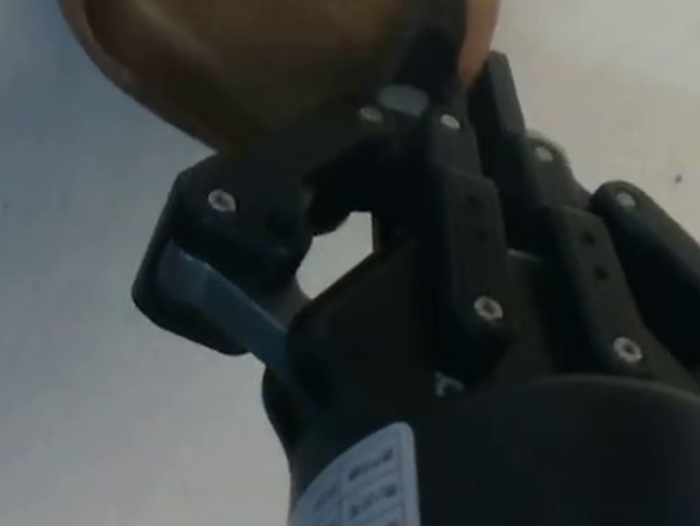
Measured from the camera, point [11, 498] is 40 cm away.
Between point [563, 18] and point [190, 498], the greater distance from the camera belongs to point [190, 498].
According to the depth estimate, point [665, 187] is 34 cm from the camera.
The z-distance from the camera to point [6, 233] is 31 cm.
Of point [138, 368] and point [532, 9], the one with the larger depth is point [138, 368].
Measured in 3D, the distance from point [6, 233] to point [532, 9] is 16 cm.
